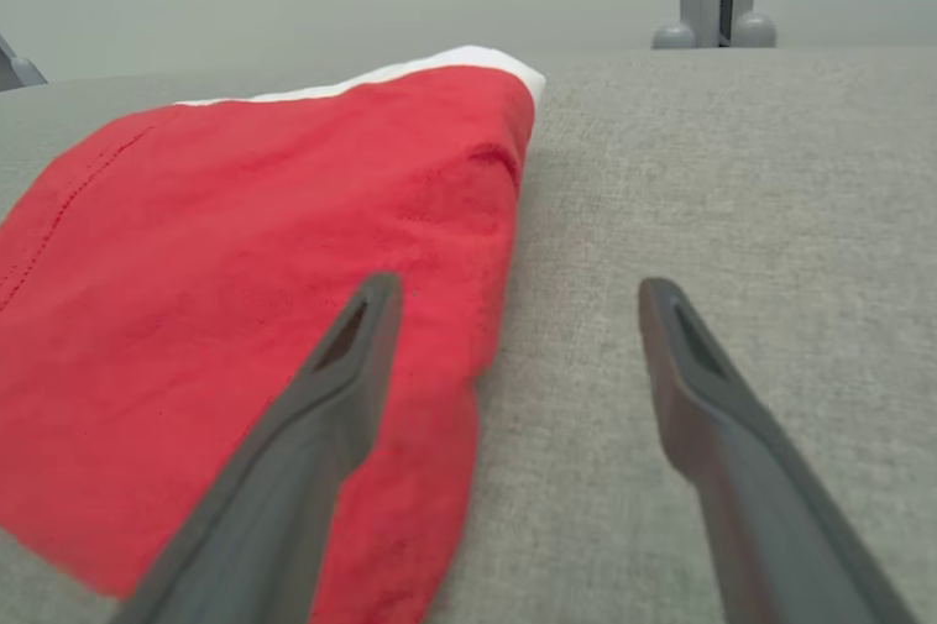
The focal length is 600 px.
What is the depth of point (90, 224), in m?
0.176
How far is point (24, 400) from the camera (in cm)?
14.1
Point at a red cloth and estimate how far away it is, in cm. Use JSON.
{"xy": [83, 370], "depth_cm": 14.4}
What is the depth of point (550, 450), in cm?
14.0
